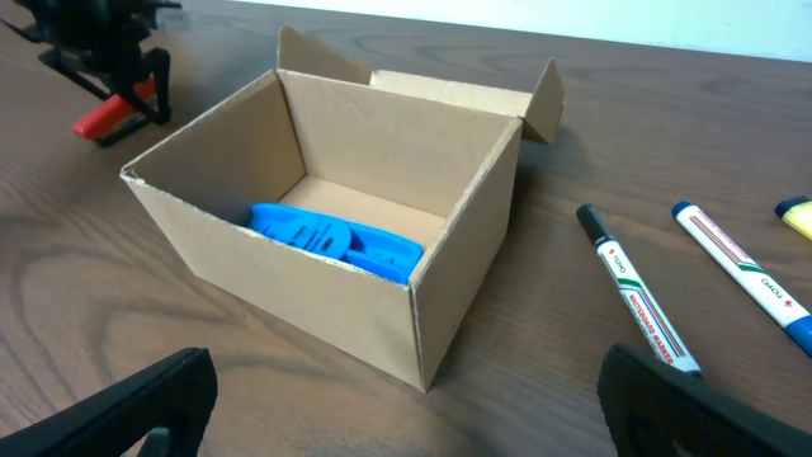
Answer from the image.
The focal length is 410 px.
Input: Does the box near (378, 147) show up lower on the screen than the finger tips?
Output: No.
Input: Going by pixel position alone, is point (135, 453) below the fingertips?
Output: Yes.
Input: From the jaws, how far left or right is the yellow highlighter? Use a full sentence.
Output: The left/right gap between the gripper fingers and the yellow highlighter measures 269 mm to the right.
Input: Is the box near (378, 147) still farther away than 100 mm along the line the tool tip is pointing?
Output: yes
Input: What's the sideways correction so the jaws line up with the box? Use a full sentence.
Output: The lateral offset of the box from the gripper fingertips is 19 mm to the left.
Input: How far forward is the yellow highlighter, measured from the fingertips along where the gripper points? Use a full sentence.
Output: The remaining forward travel before the fingers are even with the yellow highlighter is 191 mm.
